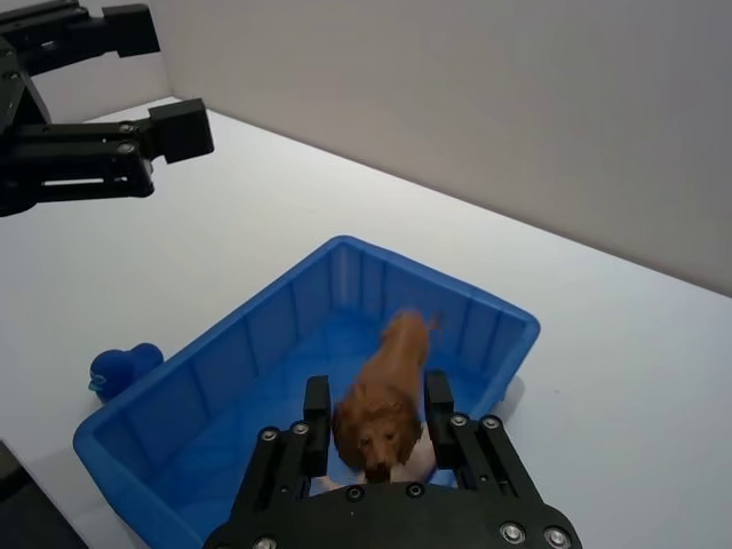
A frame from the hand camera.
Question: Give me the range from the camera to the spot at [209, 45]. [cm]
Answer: 71.8cm

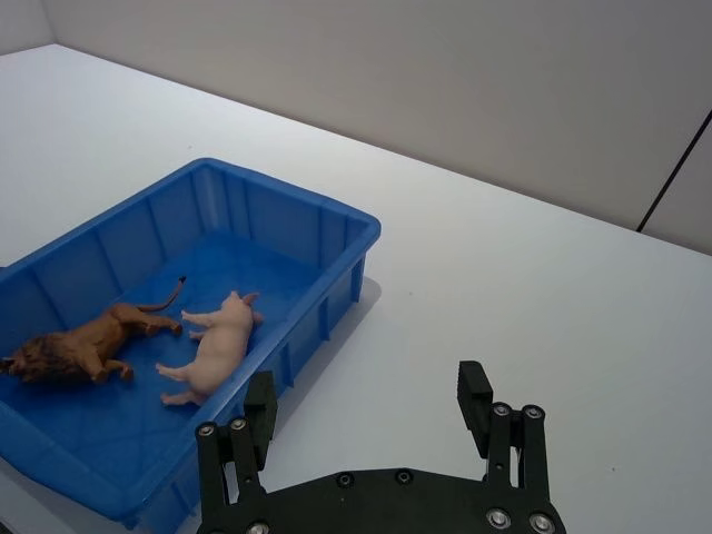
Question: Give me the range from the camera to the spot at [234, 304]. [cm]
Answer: 31.8cm

